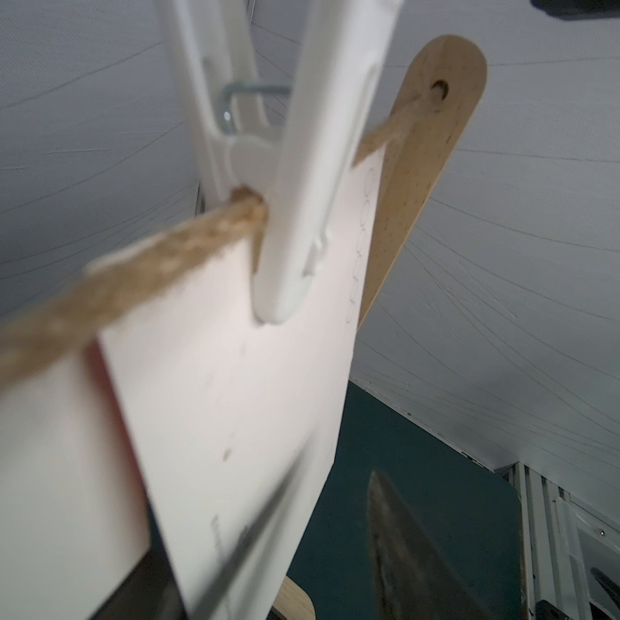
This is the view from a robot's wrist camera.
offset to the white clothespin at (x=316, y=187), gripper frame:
Right: 4 mm, up: 78 mm, back: 7 mm
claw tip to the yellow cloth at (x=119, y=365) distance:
No yellow cloth in this image
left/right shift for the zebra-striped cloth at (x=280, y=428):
Not visible
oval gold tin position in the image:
Oval gold tin not visible
